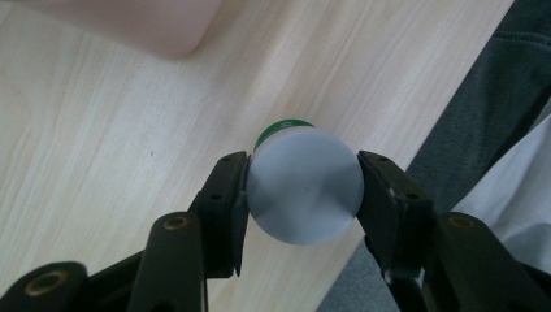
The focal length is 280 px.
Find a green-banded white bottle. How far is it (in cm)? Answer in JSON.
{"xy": [306, 186], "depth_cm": 9.3}
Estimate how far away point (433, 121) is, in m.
0.20
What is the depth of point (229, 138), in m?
0.19
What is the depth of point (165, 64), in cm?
17.1
